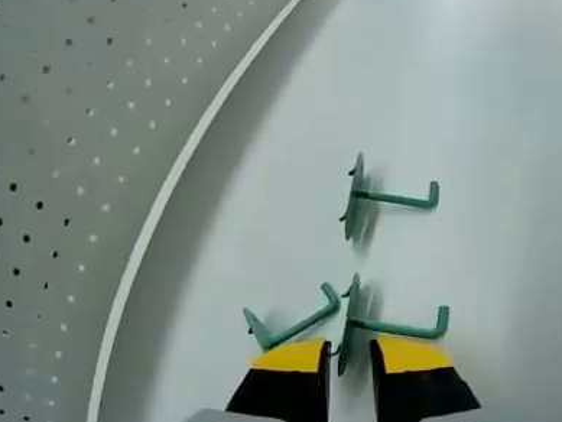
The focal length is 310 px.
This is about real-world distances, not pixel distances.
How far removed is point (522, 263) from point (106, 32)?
0.991 feet

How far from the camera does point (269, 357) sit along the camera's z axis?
0.303 feet

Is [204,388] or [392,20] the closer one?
[204,388]

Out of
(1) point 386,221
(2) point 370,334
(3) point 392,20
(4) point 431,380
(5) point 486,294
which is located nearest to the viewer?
(4) point 431,380

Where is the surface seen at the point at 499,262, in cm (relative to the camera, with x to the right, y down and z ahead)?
(9.2, 2.4, 10.6)

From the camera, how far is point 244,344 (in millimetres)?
156

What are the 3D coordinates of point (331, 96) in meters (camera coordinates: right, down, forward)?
(0.035, -0.083, 0.209)

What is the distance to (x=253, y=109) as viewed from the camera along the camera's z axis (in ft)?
0.826

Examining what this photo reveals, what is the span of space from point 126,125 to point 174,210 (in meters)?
0.080

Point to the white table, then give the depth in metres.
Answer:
(554, 74), 0.119 metres

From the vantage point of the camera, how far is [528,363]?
8.1cm

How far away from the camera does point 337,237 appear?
15.6 centimetres

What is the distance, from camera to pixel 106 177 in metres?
0.211

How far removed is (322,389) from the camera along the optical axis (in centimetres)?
7.5

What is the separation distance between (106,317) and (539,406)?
290 millimetres

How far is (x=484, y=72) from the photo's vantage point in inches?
5.85

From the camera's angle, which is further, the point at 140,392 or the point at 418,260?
the point at 140,392

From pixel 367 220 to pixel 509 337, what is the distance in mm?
90

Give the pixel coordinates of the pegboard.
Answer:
(49, 103)
